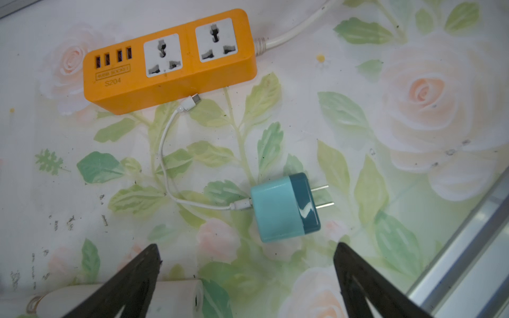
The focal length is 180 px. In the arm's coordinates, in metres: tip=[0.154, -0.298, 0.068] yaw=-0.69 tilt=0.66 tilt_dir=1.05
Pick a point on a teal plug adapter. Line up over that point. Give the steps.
Teal plug adapter: at (283, 203)
Spot straight below the gripper: (256, 235)
Error right in the picture ~ 0.021 m
Error up in the picture ~ 0.022 m
Picture right, in the arm's axes = (cos(yaw), sin(yaw)) = (cos(-0.69), sin(-0.69)) = (0.771, -0.637)
Picture up, in the arm's axes = (-sin(yaw), cos(yaw)) = (0.637, 0.771)
Move = error right * picture right + error up * picture up = 0.021 * (0.771, -0.637) + 0.022 * (0.637, 0.771) = (0.030, 0.004) m
New position = tip + move = (0.154, -0.298) + (0.030, 0.004) = (0.184, -0.294) m
Length of the move = sqrt(0.030**2 + 0.004**2) = 0.030 m
Lined up to begin with (within 0.02 m)? 0.030 >= 0.02, so no
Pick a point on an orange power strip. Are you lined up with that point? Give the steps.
Orange power strip: at (198, 56)
Spot straight below the gripper: (256, 235)
Error right in the picture ~ -0.049 m
Error up in the picture ~ 0.139 m
Picture right, in the arm's axes = (cos(yaw), sin(yaw)) = (cos(-0.69), sin(-0.69)) = (0.771, -0.637)
Picture up, in the arm's axes = (-sin(yaw), cos(yaw)) = (0.637, 0.771)
Move = error right * picture right + error up * picture up = -0.049 * (0.771, -0.637) + 0.139 * (0.637, 0.771) = (0.051, 0.138) m
New position = tip + move = (0.154, -0.298) + (0.051, 0.138) = (0.205, -0.160) m
Length of the move = sqrt(0.051**2 + 0.138**2) = 0.147 m
Lined up (within 0.02 m)? 0.147 >= 0.02, so no
